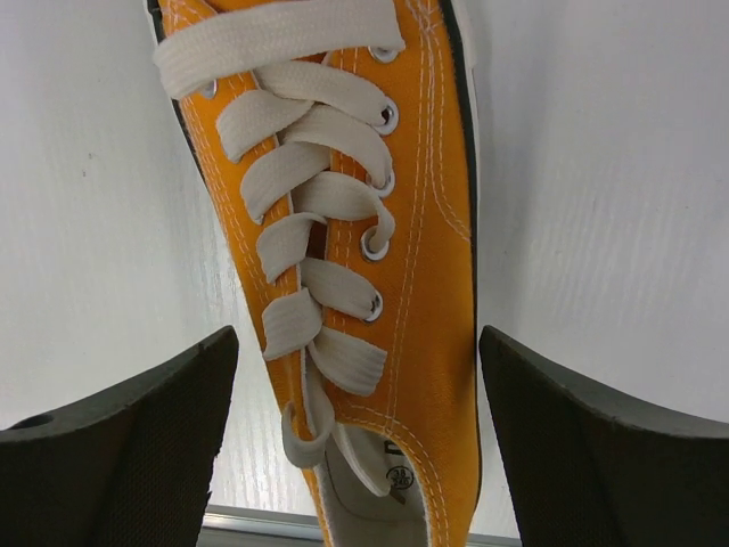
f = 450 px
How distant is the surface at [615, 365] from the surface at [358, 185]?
0.133 meters.
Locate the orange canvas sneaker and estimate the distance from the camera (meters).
[423, 228], 0.115 meters
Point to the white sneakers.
Not in the image.
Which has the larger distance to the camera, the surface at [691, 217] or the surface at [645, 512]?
The surface at [691, 217].
